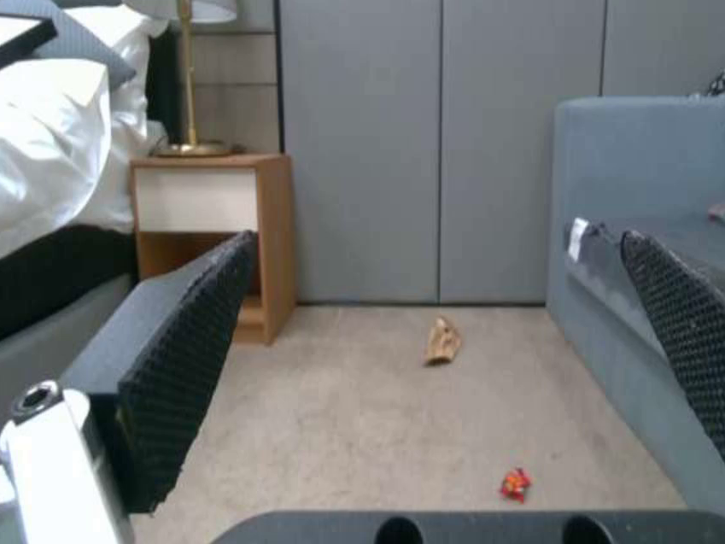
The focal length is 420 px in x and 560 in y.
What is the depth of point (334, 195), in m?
1.523
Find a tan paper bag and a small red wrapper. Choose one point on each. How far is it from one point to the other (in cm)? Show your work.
Tan paper bag: pixel (442, 341), depth ≈ 125.0 cm
Small red wrapper: pixel (514, 483), depth ≈ 74.7 cm
Difference in the image plane ≈ 12.7 cm
Depth difference = 125.0 − 74.7 = 50.3 cm
Distance = √(difference in the image plane² + depth difference²) = √(12.7² + 50.3²) = 51.9 cm
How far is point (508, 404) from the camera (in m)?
1.009
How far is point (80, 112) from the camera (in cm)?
90.2
